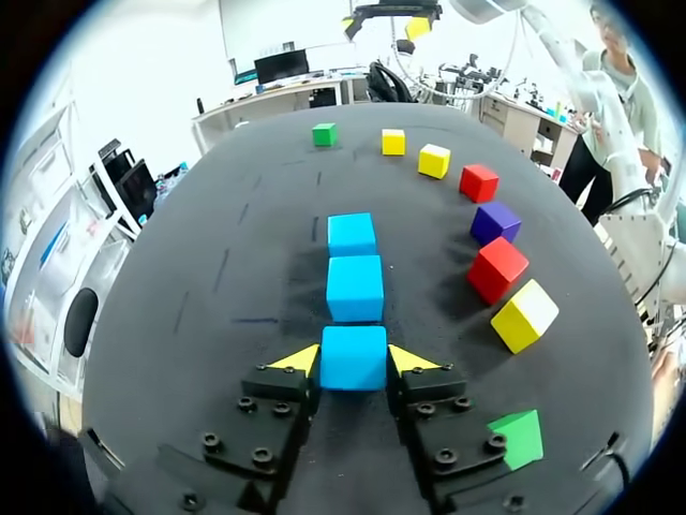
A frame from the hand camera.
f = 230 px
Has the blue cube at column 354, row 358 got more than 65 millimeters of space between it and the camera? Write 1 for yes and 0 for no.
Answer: 1
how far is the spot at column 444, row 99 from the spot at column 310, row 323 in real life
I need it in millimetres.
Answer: 2851 millimeters
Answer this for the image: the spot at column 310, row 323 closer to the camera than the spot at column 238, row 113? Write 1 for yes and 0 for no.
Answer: 1
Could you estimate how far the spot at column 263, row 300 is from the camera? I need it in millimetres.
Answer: 153 millimeters
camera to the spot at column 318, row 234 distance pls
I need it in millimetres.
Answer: 193 millimeters
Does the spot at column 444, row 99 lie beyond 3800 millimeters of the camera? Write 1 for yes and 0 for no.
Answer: 0
